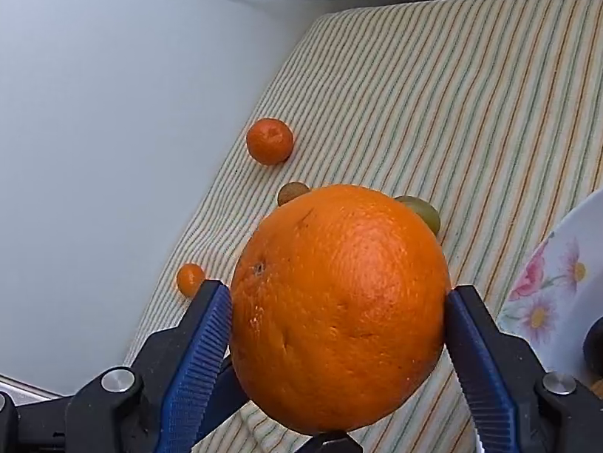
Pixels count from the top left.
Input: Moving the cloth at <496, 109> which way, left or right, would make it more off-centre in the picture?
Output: right
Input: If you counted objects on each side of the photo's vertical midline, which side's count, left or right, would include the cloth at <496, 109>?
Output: right
